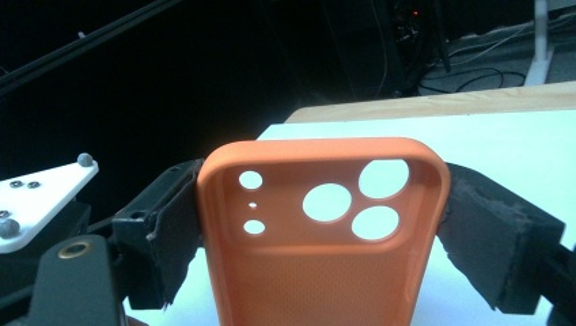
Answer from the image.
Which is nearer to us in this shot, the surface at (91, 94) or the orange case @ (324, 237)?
The orange case @ (324, 237)
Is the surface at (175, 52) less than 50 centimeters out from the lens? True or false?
False
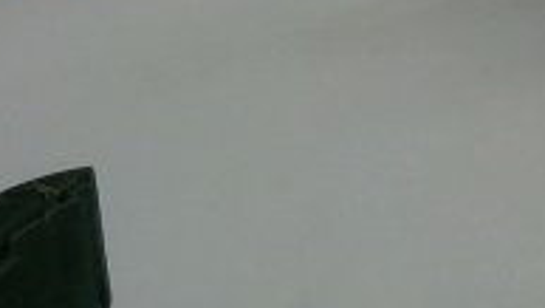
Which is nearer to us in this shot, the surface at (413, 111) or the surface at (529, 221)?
The surface at (529, 221)
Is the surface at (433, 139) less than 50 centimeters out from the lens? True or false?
True
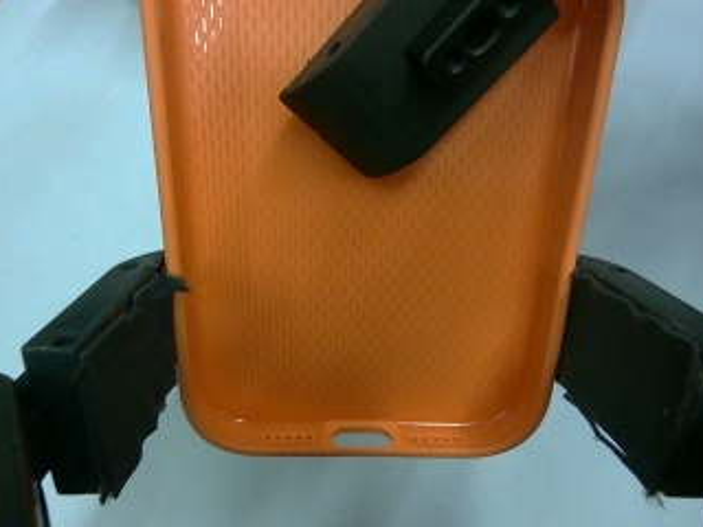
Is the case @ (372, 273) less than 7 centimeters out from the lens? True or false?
False
